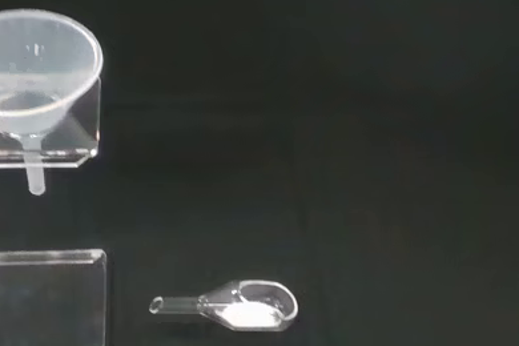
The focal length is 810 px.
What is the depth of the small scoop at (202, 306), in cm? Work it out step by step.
Actual size ~ 10.7 cm
Endpoints: (149, 306), (297, 306)
Apparent size = 297 - 149 = 148 px
Depth = focal length * actual size / apparent size = 810 * 10.7 / 148 = 58.6 cm
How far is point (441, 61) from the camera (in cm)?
86.2
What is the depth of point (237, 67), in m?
0.836
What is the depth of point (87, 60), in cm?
47.0
